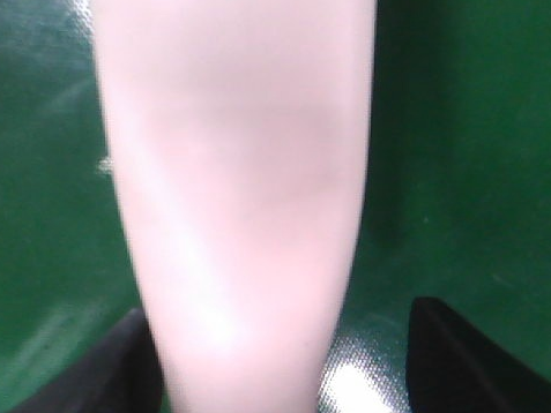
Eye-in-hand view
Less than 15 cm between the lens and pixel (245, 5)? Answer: yes
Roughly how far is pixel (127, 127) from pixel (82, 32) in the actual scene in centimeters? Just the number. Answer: 6.0
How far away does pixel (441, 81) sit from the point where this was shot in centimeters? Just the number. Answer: 13.2
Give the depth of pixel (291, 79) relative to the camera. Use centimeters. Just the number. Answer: 8.2
